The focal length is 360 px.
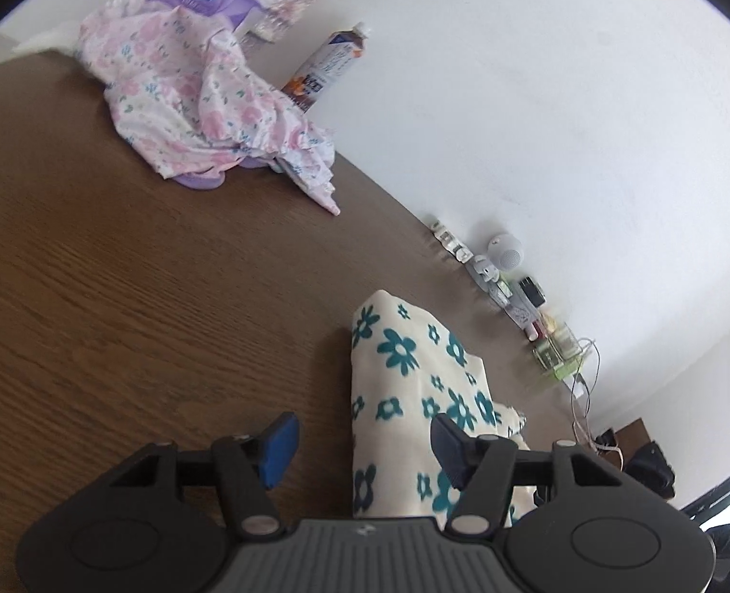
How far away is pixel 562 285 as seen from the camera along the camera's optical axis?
34.68 inches

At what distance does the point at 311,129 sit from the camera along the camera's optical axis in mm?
340

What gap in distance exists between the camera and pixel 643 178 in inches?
26.72

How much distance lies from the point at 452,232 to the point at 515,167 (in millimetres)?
209

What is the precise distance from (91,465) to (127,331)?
2.61 inches

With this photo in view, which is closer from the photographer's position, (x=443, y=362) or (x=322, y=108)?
(x=443, y=362)

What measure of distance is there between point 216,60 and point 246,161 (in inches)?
4.38

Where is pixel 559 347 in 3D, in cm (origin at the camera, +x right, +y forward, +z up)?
(48.5, 79.2, -11.6)

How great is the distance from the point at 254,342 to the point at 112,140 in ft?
0.660

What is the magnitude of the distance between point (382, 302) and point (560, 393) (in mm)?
769

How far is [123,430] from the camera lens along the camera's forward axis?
110 mm

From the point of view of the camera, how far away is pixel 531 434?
0.437 meters

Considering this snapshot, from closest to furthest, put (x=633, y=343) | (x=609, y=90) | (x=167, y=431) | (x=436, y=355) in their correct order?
(x=167, y=431) → (x=436, y=355) → (x=609, y=90) → (x=633, y=343)

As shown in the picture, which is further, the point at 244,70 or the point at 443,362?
the point at 244,70

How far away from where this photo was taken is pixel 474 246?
801 millimetres

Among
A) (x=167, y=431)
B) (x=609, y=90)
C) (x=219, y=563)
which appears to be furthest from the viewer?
(x=609, y=90)

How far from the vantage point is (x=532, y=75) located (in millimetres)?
556

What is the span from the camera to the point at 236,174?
0.307 m

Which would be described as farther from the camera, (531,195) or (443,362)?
(531,195)

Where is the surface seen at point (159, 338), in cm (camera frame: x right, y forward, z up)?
(-9.9, 15.1, -1.8)

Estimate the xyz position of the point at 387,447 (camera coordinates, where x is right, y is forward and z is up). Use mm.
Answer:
(11, 165, -74)

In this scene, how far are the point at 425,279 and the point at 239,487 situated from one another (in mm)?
452

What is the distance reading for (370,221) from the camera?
491mm
